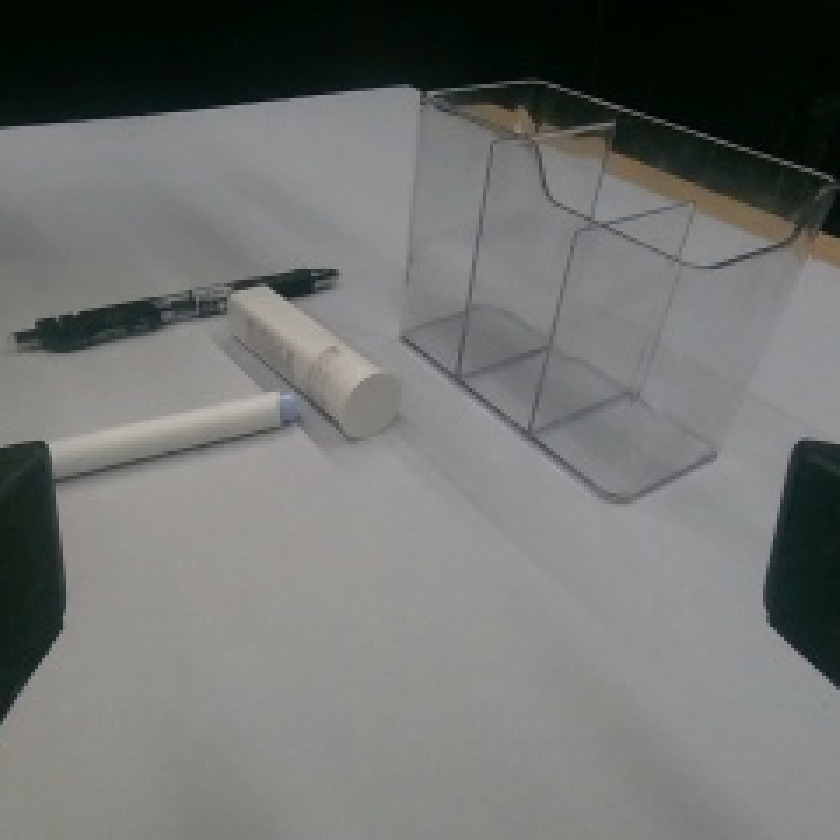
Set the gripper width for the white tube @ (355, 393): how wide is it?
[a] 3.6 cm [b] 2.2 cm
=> b
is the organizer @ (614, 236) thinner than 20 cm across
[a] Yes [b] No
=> a
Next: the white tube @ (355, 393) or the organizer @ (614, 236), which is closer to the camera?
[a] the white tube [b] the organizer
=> b
